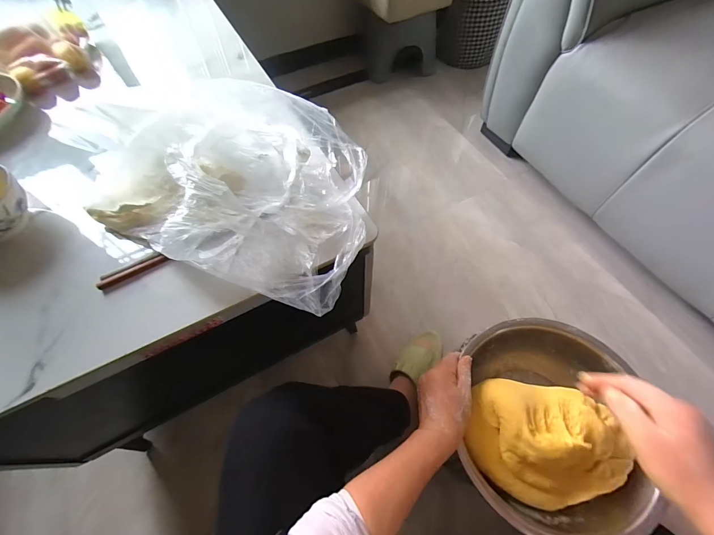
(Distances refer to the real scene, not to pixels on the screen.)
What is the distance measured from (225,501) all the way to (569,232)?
103.5cm

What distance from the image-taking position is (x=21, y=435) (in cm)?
37.2

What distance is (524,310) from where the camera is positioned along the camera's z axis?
0.835 m

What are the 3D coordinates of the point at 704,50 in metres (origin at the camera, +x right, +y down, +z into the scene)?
(0.817, -0.509, 0.750)

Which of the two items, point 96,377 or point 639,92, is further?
point 639,92

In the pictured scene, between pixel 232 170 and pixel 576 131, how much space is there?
0.906 metres

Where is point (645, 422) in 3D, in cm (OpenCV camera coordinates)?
(25.0, 13.5, 27.7)

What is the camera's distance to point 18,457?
16.16 inches

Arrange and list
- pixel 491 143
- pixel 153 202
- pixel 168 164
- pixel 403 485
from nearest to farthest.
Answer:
1. pixel 403 485
2. pixel 168 164
3. pixel 153 202
4. pixel 491 143

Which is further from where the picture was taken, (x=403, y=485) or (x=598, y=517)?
(x=598, y=517)

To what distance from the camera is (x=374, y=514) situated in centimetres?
29.4

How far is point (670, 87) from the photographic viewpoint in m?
0.745

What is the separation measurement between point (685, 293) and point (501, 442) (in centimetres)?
72.5

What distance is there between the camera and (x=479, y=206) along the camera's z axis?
0.980 metres

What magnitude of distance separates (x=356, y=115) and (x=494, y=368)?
106.0 cm

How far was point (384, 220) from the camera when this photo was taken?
0.928 meters

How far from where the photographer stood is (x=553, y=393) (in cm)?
41.9

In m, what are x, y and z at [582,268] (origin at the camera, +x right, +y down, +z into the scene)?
(0.622, 0.004, 0.881)

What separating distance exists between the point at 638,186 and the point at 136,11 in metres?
1.651

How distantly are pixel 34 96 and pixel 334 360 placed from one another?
0.793 metres

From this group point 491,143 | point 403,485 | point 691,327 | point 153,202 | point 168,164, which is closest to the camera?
point 403,485

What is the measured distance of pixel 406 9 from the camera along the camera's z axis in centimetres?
113.1

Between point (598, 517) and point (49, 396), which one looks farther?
point (598, 517)
